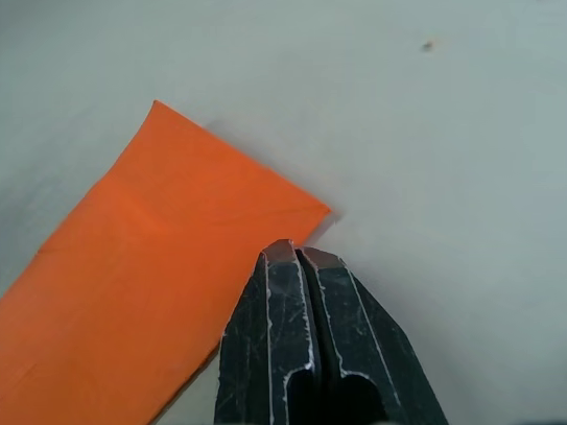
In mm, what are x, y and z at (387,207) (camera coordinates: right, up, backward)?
(29, 1, -113)

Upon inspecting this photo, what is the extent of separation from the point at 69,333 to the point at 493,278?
11.7 cm

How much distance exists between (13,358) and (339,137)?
12.1 cm

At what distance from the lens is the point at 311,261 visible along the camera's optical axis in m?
0.081

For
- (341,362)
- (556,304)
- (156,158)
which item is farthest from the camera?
(156,158)

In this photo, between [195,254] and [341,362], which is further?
[195,254]

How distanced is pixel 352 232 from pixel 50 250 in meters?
0.106

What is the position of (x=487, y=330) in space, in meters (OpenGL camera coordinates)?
(0.044, -0.026, -0.089)

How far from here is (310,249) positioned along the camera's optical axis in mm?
91

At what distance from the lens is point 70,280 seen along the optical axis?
129 mm

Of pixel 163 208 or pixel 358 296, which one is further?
pixel 163 208

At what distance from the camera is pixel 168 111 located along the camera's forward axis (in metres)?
0.161

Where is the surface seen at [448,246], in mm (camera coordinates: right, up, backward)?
(41, -9, -102)

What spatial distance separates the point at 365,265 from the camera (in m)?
0.106

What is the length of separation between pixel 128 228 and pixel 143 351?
0.140 ft

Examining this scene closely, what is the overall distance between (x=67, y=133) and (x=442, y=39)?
0.161 meters

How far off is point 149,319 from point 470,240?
84mm

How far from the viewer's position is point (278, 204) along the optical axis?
0.123 meters

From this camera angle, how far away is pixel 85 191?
0.496 feet

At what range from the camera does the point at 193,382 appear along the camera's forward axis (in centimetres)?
9.6

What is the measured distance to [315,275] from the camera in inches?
2.96

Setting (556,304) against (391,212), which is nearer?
(556,304)

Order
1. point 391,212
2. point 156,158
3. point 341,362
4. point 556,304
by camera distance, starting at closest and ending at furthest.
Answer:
1. point 341,362
2. point 556,304
3. point 391,212
4. point 156,158
